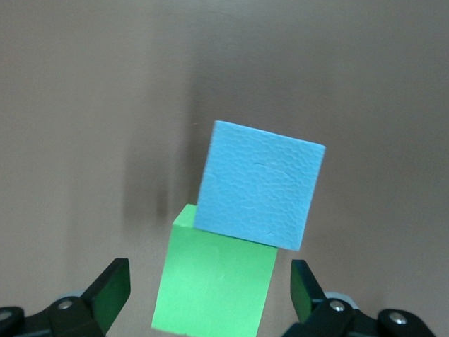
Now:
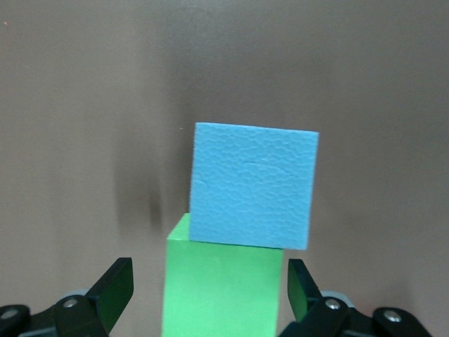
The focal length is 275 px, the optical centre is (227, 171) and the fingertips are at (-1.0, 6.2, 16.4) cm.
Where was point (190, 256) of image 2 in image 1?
[192, 243]
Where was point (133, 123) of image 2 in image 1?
[151, 116]
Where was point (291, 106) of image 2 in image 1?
[301, 118]
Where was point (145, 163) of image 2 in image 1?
[157, 152]
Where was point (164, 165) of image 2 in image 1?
[174, 156]
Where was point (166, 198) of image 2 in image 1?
[173, 189]
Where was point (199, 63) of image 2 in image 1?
[220, 65]
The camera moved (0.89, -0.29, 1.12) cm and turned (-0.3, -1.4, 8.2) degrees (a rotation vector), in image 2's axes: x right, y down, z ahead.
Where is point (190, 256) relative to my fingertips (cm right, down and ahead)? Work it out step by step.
In image 1: (192, 243)
Lens distortion: small
With the camera's turn undone = (192, 243) rotated by (0.3, 1.4, -8.2) degrees = (209, 245)
Disparity in x = 209 - 190 = 19 px
Pixels from centre = 209 - 227 = -18 px
Depth = (focal length * move right - pixels from centre * move ahead) / disparity = (275 * 0.89 - (-18) * 1.12) / 19 = (244.75 - (-20.16)) / 19 = 264.91 / 19 = 13.9 cm
Right of the camera = (x - centre x) * depth / focal length = (190 - 227) * 13.9 / 275 = -1.9 cm
Down from the camera = (y - centre y) * depth / focal length = (256 - 171) * 13.9 / 275 = 4.3 cm
Offset = (right, down, depth) - fingertips = (-1.9, 4.3, 13.9) - (-1.0, 6.2, 16.4) = (-0.9, -1.9, -2.5) cm
Between the fingers? no
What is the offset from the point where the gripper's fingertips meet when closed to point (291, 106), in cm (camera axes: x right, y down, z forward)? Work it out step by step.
In image 1: (301, 118)
Lens distortion: small
With the camera's turn undone = (301, 118) rotated by (0.3, 1.4, -8.2) degrees = (300, 106)
Disparity in x = 300 - 291 = 9 px, too small to triangulate
Depth by eye: about 19.2 cm
Right of the camera = (x - centre x) * depth / focal length = (291 - 227) * 19.2 / 275 = 4.5 cm
Down from the camera = (y - centre y) * depth / focal length = (106 - 171) * 19.2 / 275 = -4.5 cm
Offset = (right, down, depth) - fingertips = (4.5, -4.5, 19.2) - (-1.0, 6.2, 16.4) = (5.5, -10.7, 2.8) cm
Between the fingers? no
